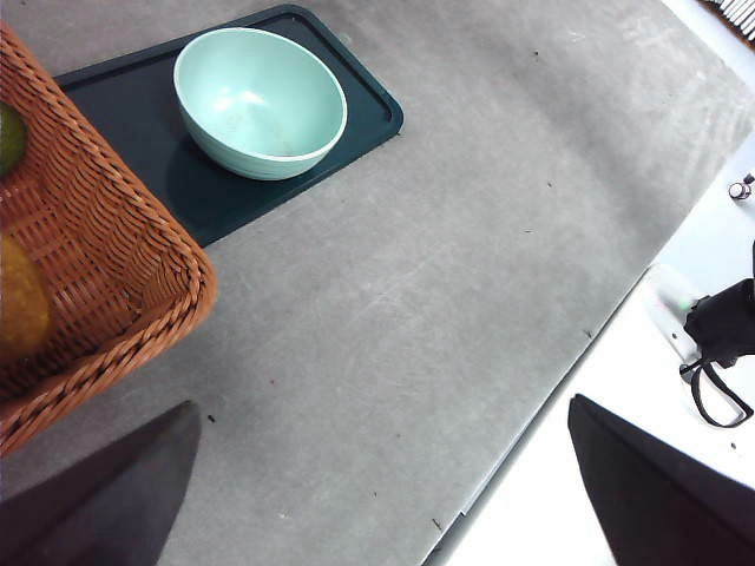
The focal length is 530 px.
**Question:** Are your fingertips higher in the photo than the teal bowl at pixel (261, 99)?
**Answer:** No.

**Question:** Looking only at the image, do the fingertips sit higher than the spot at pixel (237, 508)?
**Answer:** Yes.

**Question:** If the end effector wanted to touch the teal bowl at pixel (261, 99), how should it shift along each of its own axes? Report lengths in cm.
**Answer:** The TCP reaches the teal bowl at pixel (261, 99) after a tool-frame translation of 10.2 cm left, 5.9 cm up and 35.5 cm forward.

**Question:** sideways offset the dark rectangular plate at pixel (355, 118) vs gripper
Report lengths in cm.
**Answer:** 2.9 cm left, more or less.

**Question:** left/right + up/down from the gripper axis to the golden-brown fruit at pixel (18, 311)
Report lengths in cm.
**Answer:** To center the golden-brown fruit at pixel (18, 311) on the tool axis, the gripper moves 18.4 cm left and 3.6 cm down.

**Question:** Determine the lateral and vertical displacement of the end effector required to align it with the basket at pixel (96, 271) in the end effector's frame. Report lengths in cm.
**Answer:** The alignment correction needed for the basket at pixel (96, 271) in the tool frame is 18.1 cm left and 3.9 cm down.

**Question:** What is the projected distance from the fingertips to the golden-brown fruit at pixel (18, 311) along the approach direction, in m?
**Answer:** The golden-brown fruit at pixel (18, 311) is 0.141 m ahead.

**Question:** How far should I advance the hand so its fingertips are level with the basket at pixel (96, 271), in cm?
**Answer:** About 21.1 cm.

